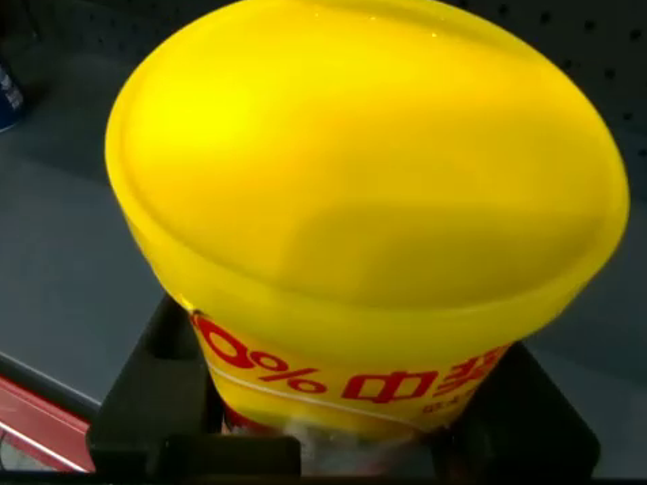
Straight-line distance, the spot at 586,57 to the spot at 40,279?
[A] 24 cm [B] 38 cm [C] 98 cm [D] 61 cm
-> B
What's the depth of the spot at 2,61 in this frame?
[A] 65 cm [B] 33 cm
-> B
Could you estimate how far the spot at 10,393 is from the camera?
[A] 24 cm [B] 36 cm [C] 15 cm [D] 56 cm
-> A
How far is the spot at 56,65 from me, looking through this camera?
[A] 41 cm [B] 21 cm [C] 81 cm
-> A
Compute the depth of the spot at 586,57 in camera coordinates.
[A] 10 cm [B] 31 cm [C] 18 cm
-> B
